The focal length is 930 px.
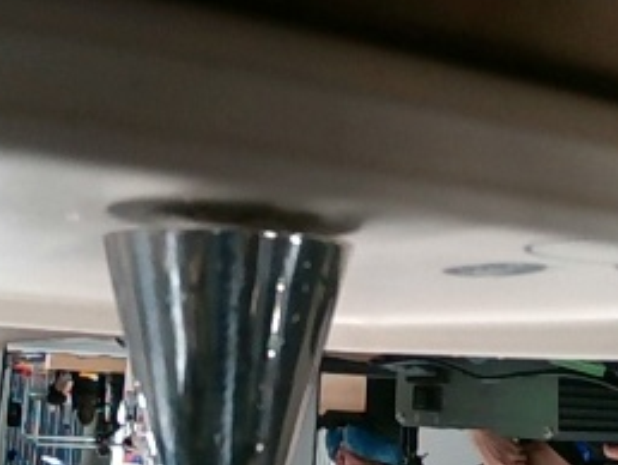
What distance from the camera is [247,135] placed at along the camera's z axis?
0.212 feet

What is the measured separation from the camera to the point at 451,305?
281mm

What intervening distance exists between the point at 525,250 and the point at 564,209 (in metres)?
0.086

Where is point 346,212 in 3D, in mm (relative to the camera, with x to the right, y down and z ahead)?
(5, -3, 119)

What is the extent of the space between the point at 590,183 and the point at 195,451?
7.6cm

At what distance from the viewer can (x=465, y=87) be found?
0.075 m

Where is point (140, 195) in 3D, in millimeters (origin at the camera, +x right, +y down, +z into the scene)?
(-24, -5, 129)

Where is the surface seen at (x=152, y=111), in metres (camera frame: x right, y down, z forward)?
(-0.010, -0.008, 0.061)

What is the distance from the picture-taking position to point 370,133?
0.070 meters

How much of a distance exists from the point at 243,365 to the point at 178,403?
11mm

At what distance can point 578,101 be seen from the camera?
0.271 ft

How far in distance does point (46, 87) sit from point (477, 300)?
218mm

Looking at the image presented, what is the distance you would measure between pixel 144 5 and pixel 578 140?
40 mm

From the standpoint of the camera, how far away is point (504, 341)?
0.309m

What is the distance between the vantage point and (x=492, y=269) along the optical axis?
19.8 centimetres

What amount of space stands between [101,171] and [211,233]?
69 mm

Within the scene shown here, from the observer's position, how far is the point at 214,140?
0.208 feet

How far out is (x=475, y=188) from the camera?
0.256 ft
